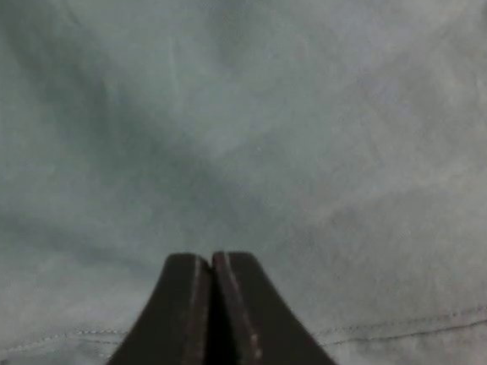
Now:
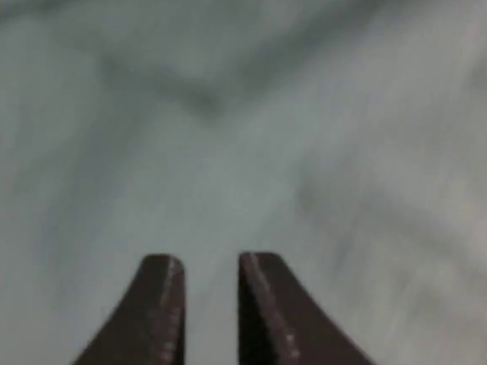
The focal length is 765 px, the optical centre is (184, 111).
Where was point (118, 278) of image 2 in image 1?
[274, 46]
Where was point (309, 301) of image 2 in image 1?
on the gripper
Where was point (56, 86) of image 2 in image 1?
out of view
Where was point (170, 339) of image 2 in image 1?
on the gripper
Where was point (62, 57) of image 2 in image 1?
out of view
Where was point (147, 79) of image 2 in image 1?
out of view
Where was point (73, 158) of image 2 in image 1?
out of view
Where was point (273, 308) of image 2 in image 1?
on the gripper
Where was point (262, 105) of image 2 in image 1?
out of view
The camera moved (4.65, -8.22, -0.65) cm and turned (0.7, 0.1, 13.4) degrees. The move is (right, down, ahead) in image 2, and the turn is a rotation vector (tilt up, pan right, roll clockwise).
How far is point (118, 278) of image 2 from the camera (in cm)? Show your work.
In image 1: (274, 46)
Lens distortion: small
Corrected for the turn = (274, 46) rotated by (-0.7, -0.1, -13.4) degrees = (256, 36)
Parallax in y = 36 - 278 = -242 px
Pixels from centre = 36 - 111 = -75 px
Depth = (focal length * move down - pixels from centre * move ahead) / parallax = (765 * (-8.22) - (-75) * (-0.65)) / (-242) = (-6288.3 - 48.75) / (-242) = -6337.05 / (-242) = 26.2 cm
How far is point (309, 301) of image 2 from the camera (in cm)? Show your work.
In image 1: it moves with the camera, so can't triangulate
Depth: about 9.8 cm
